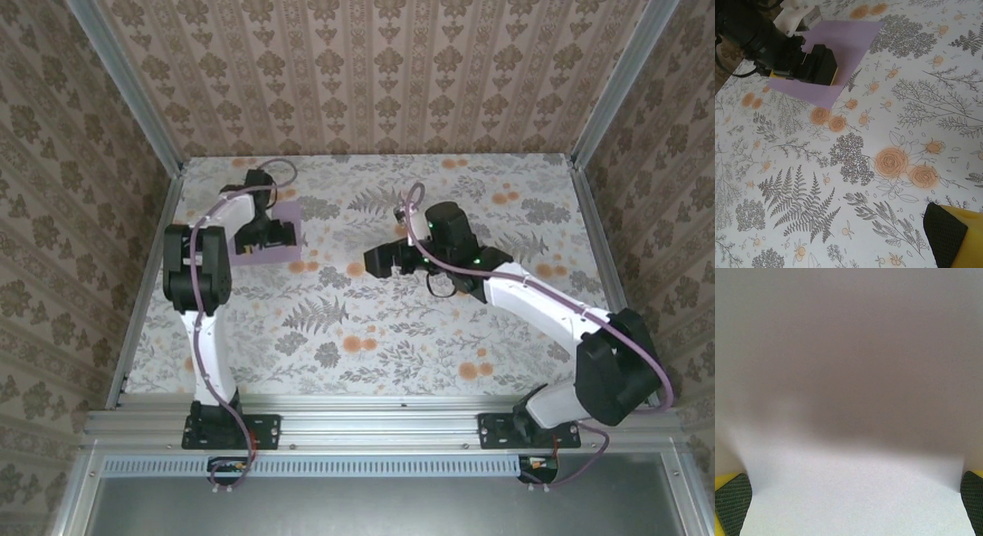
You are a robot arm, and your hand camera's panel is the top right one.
**If we only count the gripper's forward direction, how far is the sheet at (847, 39) from the fingertips? (in inches)**
15.5 in

**The gripper should point straight at the sheet at (847, 39). How far must it move in each in-plane direction? (in inches)**
2.3 in right, 2.3 in up

